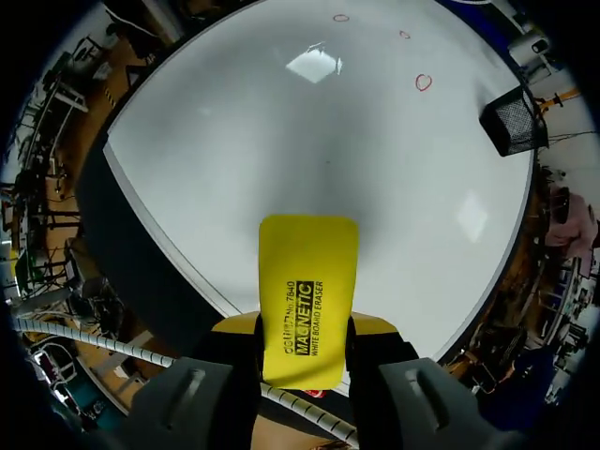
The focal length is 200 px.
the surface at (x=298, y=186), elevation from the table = 0.0 centimetres
